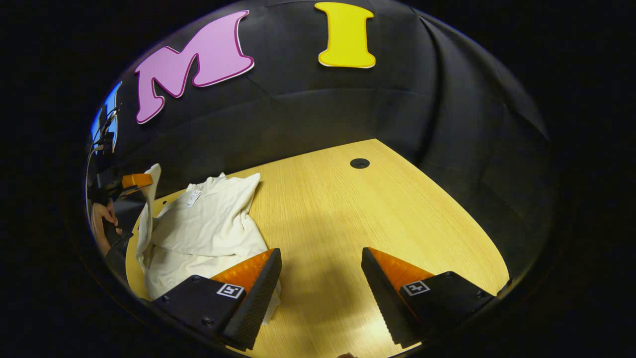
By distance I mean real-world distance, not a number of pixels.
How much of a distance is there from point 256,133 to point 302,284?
0.422 metres

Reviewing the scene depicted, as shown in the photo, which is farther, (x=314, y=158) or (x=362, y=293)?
(x=314, y=158)

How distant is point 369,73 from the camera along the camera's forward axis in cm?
34.1

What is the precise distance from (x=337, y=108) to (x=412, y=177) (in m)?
0.299

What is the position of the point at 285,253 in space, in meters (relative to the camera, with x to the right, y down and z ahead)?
(-0.057, 0.136, 0.243)

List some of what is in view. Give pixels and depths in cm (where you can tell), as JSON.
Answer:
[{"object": "sleeve", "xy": [147, 209]}, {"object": "wooden table", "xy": [357, 219], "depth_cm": 28.1}, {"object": "cream long-sleeved garment", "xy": [203, 223], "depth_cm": 30.3}]

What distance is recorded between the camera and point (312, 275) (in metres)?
0.205

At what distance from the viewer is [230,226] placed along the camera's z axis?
0.898 ft

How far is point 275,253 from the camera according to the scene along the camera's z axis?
13.2 cm

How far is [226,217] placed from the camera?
285 mm

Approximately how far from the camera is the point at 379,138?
21.71 inches

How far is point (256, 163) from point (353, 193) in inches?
13.43

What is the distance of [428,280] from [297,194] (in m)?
0.326

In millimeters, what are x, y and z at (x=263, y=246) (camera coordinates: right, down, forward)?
(-96, 125, 245)

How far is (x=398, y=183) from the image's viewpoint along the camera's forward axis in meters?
0.339

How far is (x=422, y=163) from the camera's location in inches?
24.16

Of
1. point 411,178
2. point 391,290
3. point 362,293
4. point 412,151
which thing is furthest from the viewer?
point 412,151

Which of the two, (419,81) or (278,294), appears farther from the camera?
(419,81)
